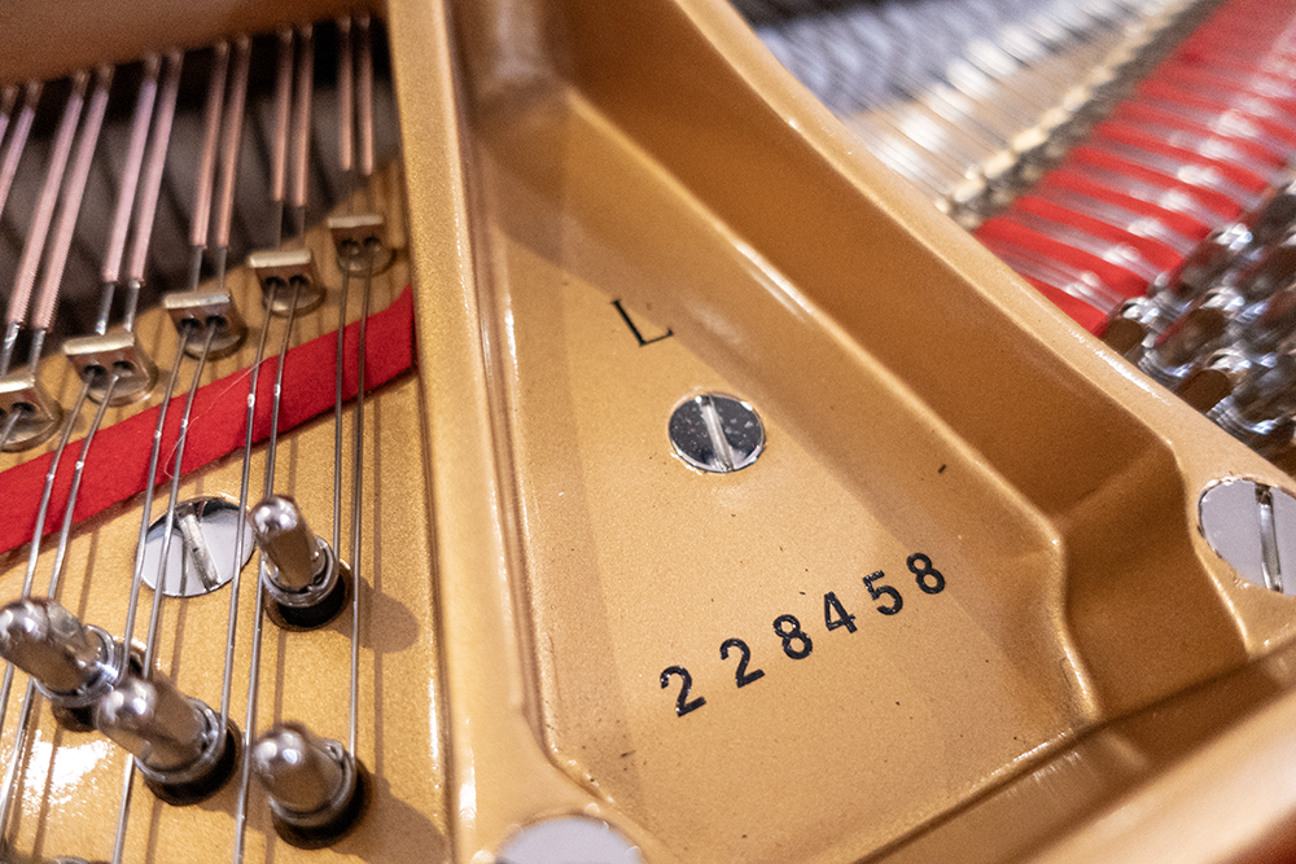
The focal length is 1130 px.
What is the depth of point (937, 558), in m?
0.196
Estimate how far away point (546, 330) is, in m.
0.222
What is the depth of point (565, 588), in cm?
18.7
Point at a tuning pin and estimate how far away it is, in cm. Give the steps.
Location: (169, 737)
Endpoints: (110, 691), (223, 783)
Size in pixels = sqrt((223 - 110)**2 + (783 - 691)**2) = 146 px
Real size ~ 2.0 cm
Distance = focal length * real size / size in pixels = 1130 * 2.0 / 146 = 15.5 cm
